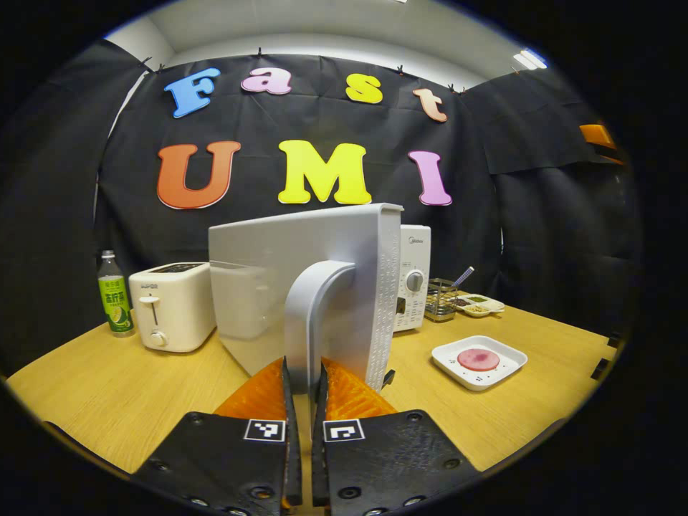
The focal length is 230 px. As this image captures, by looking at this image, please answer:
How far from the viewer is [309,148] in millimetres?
771

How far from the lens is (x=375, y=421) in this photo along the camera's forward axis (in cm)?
6.4

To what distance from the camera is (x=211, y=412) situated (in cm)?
17.3

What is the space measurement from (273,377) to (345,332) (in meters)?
0.052

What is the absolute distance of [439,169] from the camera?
0.943 m

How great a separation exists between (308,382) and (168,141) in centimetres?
96.3

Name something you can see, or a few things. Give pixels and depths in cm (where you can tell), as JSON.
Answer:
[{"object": "food", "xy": [478, 360], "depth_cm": 30.9}, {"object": "small wire rack", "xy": [440, 299]}, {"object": "wooden table", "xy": [141, 400]}, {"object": "divided dish", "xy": [479, 304], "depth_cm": 56.9}, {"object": "toaster", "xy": [173, 306], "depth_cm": 27.5}, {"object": "door handle", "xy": [313, 315], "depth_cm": 10.5}]

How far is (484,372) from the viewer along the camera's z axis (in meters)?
0.272

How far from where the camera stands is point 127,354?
22.3 cm

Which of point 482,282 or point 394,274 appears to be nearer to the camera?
point 394,274

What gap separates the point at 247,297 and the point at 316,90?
1.061 m

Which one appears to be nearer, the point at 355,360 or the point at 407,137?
the point at 355,360

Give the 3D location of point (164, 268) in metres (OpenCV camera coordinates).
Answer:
(-0.348, 0.022, 0.347)

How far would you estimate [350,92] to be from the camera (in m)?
0.810

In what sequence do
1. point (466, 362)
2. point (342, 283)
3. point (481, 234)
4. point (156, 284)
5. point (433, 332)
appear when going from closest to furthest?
point (342, 283)
point (156, 284)
point (466, 362)
point (433, 332)
point (481, 234)

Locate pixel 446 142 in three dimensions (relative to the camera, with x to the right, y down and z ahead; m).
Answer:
(0.554, -0.663, 0.958)

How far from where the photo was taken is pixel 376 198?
863 millimetres

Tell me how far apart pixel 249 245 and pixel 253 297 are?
0.056m
